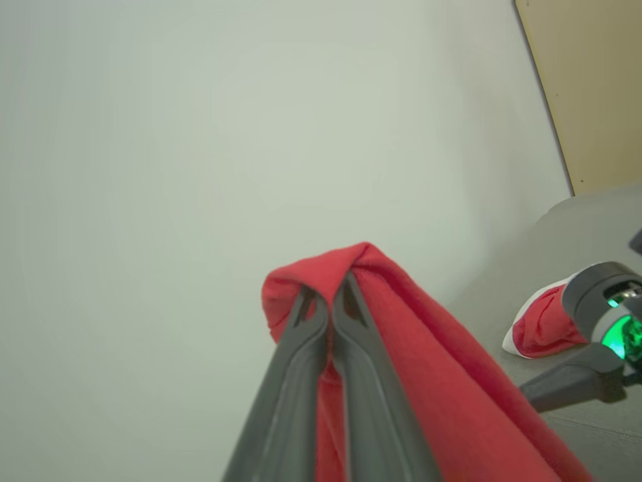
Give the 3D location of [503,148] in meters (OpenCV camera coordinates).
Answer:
(0.751, -0.381, 1.308)

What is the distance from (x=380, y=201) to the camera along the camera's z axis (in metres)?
0.98

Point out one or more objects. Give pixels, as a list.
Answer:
- bunched red fabric (334, 271)

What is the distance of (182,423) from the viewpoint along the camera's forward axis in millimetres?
660

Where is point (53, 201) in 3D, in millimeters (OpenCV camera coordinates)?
(-492, -73, 604)

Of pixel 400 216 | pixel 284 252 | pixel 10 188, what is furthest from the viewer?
pixel 400 216

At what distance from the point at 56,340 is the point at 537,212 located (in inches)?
66.85

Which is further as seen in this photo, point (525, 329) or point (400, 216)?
point (400, 216)

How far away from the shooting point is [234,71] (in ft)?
2.61

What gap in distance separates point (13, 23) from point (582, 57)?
64.63 inches

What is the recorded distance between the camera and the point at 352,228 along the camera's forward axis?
0.93 m

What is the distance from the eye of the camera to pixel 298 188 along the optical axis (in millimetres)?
856

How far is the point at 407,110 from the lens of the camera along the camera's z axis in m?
1.06

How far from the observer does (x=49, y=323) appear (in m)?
0.58

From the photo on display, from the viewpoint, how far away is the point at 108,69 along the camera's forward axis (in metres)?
0.67

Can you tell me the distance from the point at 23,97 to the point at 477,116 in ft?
4.38

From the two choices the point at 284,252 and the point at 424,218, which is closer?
the point at 284,252

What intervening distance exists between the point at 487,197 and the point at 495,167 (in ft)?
0.47
